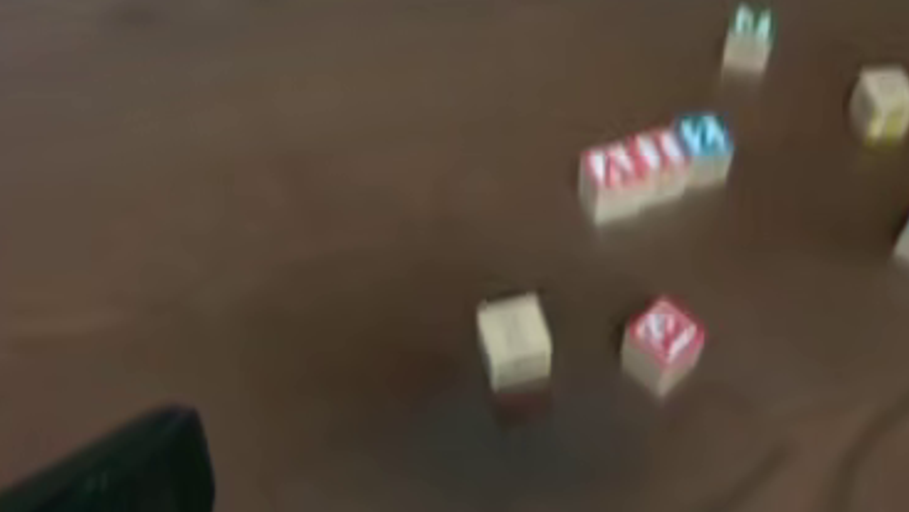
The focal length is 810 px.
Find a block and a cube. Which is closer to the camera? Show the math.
Block: pixel (660, 347), depth ≈ 38.5 cm
Cube: pixel (888, 102), depth ≈ 50.7 cm
Depths: 38.5 < 50.7
Closer to the camera: block
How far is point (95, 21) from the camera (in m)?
0.55
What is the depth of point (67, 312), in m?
0.41
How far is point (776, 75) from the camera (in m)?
0.56
